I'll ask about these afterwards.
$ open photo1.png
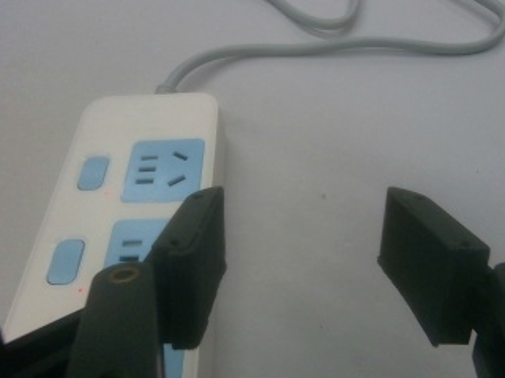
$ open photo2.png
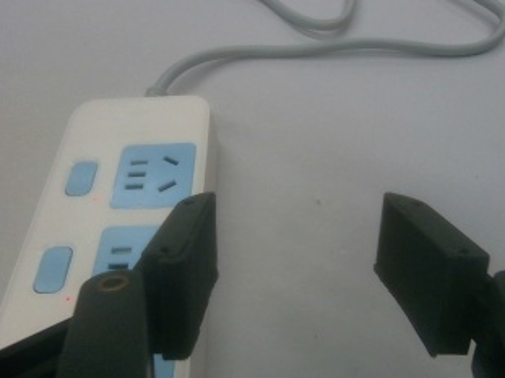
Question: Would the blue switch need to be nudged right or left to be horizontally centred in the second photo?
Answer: right

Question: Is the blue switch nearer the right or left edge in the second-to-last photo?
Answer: left

